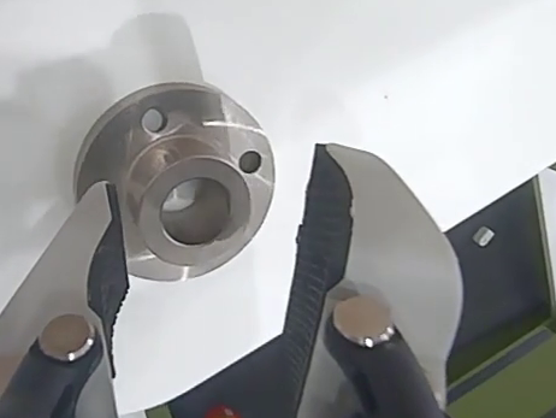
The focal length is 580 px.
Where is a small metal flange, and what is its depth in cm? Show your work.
Pixel: (187, 159)
Edge pixels: (124, 97), (234, 256)
Apparent size = sqrt((234 - 124)^2 + (256 - 97)^2) = 193 px
Physical size ≈ 5.0 cm
Depth = focal length * physical size / apparent size = 580 * 5.0 / 193 = 15.0 cm
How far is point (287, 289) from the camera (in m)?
0.19
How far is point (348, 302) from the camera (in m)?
0.09
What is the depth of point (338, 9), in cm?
16.3
